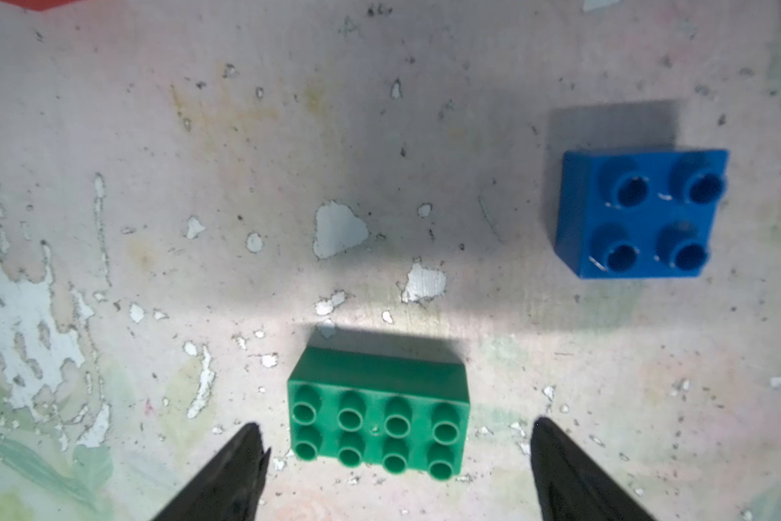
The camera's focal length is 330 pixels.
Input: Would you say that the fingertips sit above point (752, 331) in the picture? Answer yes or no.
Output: no
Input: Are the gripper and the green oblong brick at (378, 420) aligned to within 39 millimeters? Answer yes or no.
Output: yes
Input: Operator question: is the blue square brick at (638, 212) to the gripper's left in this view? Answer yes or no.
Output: no
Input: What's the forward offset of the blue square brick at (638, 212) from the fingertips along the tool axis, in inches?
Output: 0.8 inches
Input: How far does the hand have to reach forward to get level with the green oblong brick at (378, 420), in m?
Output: 0.018 meters
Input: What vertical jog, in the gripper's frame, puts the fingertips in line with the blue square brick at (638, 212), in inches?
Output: up by 2.2 inches
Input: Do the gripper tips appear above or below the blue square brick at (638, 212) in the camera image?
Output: below
